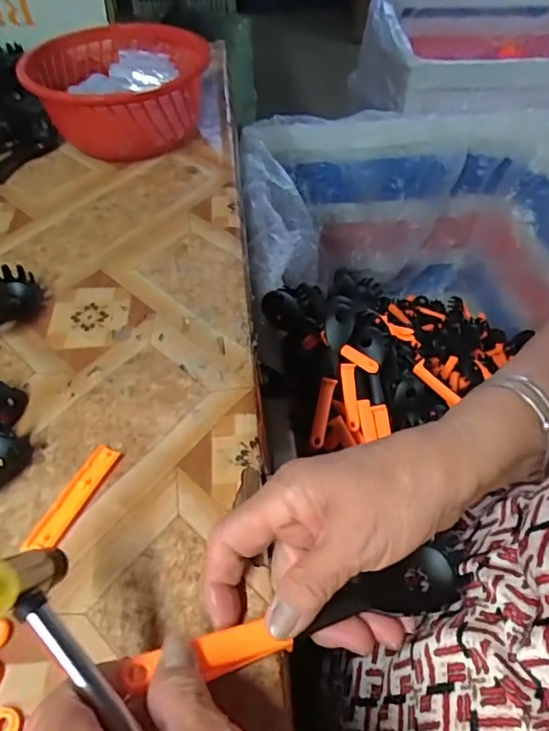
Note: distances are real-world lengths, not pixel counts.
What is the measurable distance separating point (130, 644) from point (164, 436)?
115 millimetres

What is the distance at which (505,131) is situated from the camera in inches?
43.47

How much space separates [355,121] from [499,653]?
3.512 feet

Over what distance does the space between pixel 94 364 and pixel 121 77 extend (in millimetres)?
349

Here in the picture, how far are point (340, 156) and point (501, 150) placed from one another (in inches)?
13.58

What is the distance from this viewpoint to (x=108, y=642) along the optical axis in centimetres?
24.5

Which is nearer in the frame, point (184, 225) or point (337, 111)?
point (184, 225)

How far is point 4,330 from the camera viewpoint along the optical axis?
0.38 m

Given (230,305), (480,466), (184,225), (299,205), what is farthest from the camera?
(299,205)

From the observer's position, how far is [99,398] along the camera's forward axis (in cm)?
33.5

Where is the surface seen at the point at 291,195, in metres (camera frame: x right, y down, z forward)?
(0.031, -0.308, 0.938)

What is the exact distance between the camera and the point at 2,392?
32.7 cm

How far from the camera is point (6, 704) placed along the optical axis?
0.742 feet

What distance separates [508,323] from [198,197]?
0.99m

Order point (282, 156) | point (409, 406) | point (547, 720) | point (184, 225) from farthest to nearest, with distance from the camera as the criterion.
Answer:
point (282, 156)
point (409, 406)
point (184, 225)
point (547, 720)

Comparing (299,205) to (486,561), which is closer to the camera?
(486,561)

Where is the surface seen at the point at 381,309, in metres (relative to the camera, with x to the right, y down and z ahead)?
(0.287, -0.152, 1.391)

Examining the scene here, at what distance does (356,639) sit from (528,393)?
156 mm

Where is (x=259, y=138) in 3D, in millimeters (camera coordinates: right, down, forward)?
(-31, -459, 1044)

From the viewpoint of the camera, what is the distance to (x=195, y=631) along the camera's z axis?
24.8cm

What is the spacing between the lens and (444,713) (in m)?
0.23

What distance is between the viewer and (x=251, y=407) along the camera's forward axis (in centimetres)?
33.5
